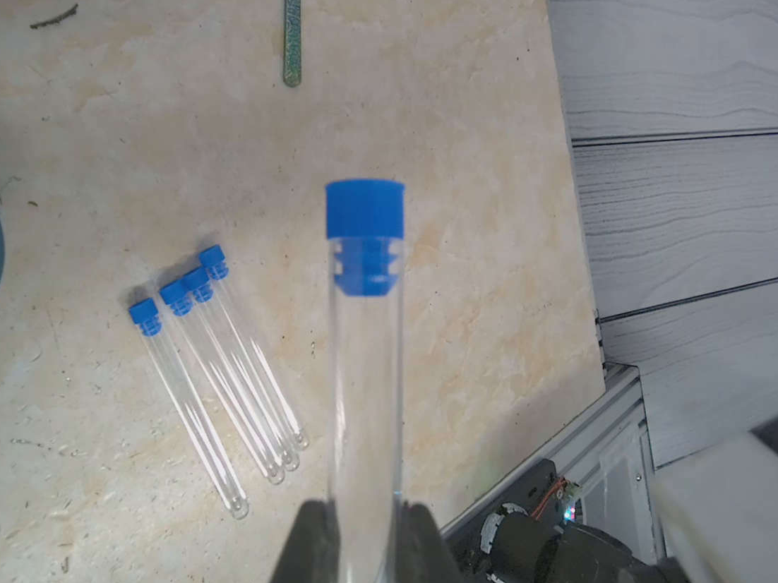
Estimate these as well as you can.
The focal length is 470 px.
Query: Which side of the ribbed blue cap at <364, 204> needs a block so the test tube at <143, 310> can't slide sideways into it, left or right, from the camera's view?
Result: left
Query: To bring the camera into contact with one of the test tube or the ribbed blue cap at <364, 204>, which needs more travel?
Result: the test tube
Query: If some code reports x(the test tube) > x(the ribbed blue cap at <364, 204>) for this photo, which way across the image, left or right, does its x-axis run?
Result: left
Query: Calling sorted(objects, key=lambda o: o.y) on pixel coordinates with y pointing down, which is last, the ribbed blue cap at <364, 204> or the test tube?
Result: the test tube
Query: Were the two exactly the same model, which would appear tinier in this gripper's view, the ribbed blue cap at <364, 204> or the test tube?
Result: the test tube
